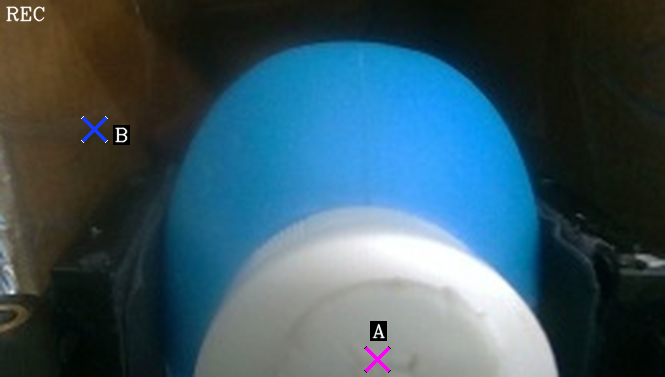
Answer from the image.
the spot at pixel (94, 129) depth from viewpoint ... 0.091 metres
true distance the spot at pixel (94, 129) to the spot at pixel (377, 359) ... 0.062 metres
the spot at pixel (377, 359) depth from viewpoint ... 0.055 metres
